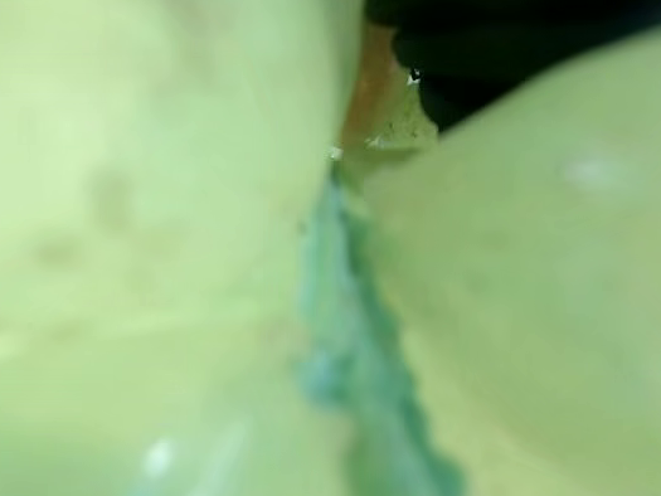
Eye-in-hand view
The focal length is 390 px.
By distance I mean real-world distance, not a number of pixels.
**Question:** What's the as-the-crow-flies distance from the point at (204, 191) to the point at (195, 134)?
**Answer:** 1.1 centimetres

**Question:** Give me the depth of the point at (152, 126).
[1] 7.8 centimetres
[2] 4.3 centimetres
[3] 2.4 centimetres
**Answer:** [1]

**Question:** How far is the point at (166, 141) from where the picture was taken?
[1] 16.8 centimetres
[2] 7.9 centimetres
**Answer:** [2]

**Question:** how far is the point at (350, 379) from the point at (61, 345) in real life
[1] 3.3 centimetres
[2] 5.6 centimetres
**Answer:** [2]

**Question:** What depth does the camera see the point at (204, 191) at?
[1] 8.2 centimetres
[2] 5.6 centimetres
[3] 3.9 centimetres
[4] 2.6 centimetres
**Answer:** [1]

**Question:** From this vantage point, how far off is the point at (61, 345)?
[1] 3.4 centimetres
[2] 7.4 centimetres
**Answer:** [2]

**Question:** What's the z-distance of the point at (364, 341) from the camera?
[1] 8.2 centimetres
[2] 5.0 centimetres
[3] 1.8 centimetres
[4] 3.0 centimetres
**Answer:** [1]

